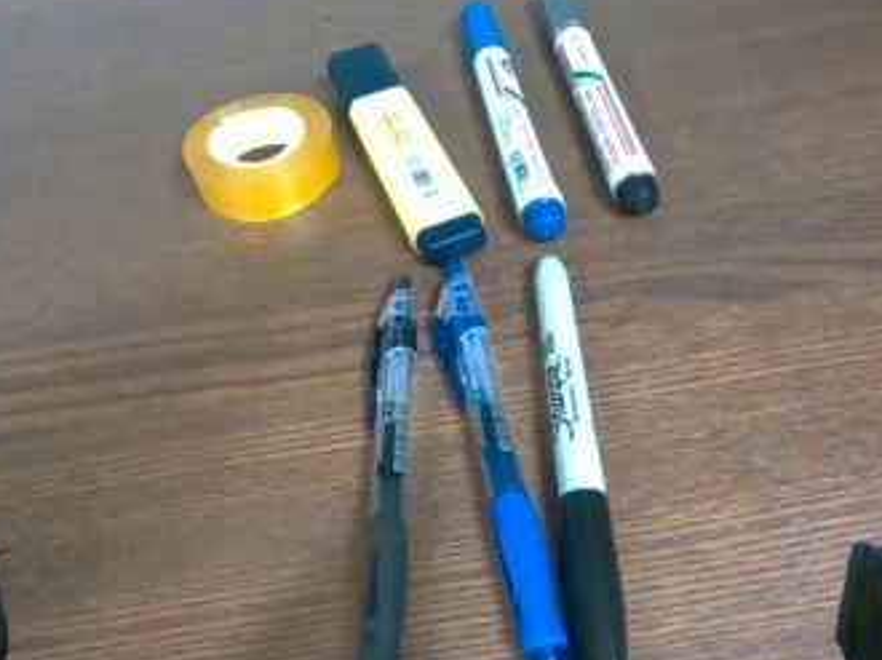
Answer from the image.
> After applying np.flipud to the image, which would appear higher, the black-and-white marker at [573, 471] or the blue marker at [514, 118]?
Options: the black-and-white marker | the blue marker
the black-and-white marker
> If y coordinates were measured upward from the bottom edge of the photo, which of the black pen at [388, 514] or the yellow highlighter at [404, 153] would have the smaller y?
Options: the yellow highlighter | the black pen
the black pen
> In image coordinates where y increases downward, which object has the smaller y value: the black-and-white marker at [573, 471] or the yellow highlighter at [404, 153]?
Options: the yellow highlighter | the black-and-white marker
the yellow highlighter
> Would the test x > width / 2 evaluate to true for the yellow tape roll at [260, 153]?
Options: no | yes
no
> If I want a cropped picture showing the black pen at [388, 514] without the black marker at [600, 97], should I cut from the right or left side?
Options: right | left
right
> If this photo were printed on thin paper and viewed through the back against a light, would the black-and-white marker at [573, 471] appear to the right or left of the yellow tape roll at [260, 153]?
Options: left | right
left
